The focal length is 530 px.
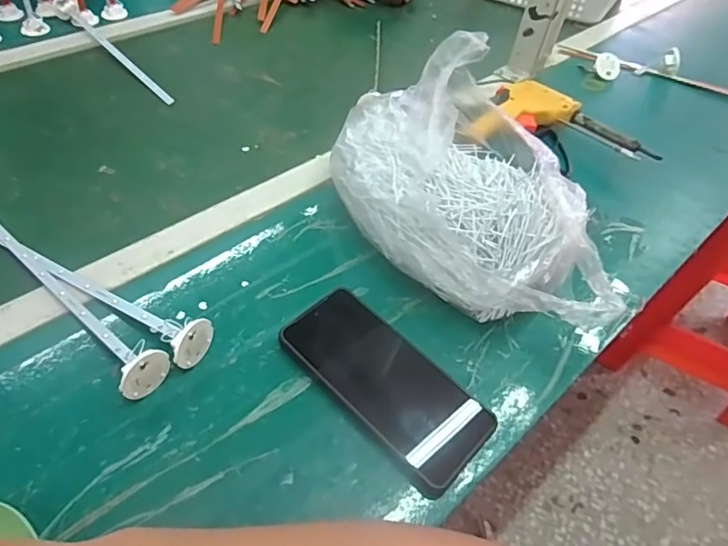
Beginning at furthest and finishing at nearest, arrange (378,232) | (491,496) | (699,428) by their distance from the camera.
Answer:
(699,428), (491,496), (378,232)

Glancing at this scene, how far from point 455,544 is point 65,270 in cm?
37.4

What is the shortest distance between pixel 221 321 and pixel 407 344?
0.504ft

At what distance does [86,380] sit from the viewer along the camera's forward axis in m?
0.379

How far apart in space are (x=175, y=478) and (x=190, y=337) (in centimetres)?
9.5

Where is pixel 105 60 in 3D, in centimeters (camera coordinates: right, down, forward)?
(-36.7, -30.1, 70.2)

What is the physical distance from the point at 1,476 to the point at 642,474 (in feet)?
4.179

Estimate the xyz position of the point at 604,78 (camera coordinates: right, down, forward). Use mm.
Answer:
(350, -288, 803)

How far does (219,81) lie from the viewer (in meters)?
0.701

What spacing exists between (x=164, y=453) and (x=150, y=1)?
874mm

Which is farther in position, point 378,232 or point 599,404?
point 599,404

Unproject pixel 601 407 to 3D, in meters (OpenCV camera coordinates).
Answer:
(0.555, 0.314, 1.341)

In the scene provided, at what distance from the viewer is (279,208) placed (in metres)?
0.537

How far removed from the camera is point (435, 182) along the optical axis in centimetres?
46.6

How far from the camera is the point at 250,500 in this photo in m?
0.354

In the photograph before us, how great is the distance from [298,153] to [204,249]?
19.3 centimetres

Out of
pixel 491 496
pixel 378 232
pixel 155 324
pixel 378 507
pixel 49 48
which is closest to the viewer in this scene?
pixel 378 507

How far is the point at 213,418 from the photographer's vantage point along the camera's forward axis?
0.381 m

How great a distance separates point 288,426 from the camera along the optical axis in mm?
388

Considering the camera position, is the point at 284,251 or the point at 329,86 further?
the point at 329,86

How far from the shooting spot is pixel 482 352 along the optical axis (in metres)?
0.457

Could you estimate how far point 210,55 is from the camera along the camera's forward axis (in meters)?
0.749
